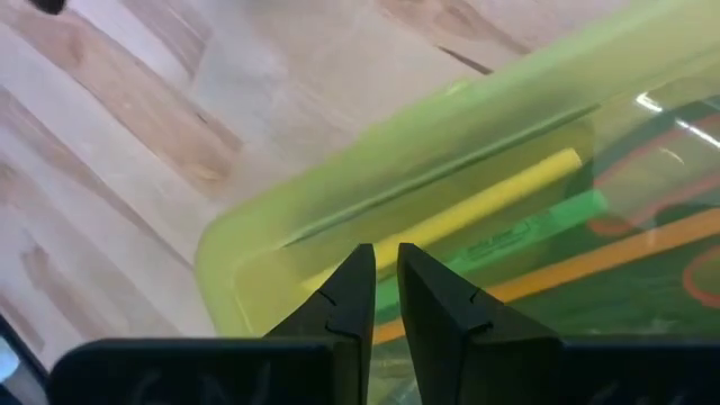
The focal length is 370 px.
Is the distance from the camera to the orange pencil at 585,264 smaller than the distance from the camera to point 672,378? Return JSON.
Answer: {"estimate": false}
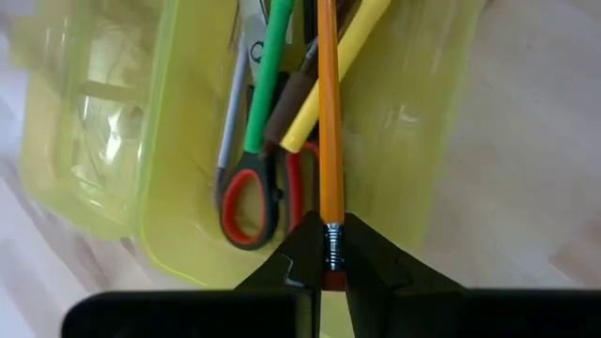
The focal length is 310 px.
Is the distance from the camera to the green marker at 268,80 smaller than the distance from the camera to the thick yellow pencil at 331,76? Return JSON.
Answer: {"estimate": false}
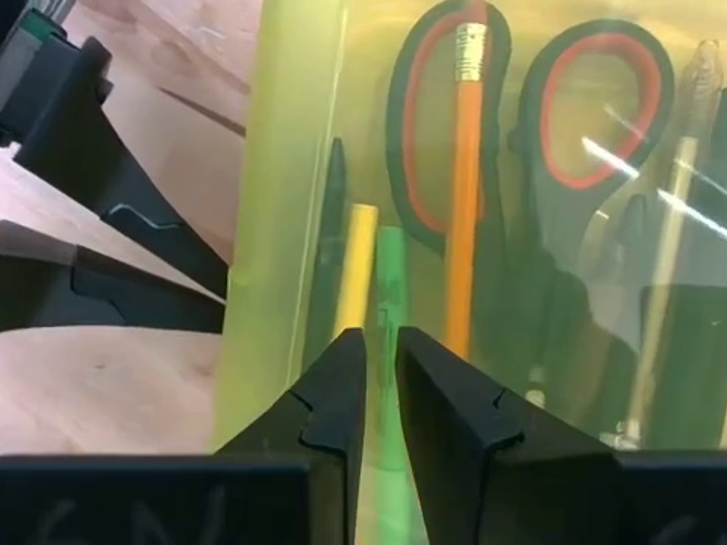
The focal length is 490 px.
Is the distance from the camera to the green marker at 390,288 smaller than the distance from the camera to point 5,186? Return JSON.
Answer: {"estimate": true}
